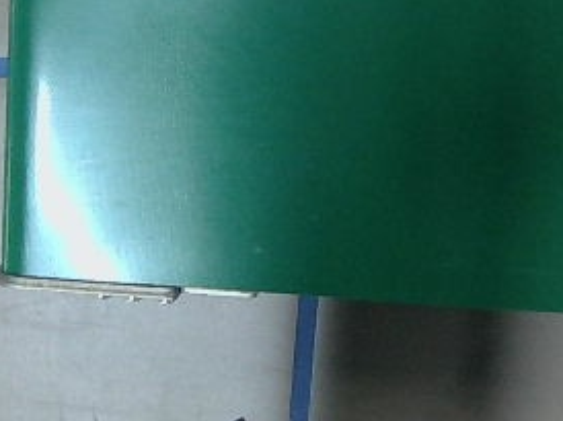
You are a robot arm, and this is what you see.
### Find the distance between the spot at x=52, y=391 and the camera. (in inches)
around 19.8 in

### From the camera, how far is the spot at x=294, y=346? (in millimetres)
around 496 mm

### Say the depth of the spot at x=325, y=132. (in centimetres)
around 40.4 cm

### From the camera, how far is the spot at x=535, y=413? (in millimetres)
around 499 mm

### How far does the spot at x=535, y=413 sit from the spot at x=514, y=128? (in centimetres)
around 17.5 cm

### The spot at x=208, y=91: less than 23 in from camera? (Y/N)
Y

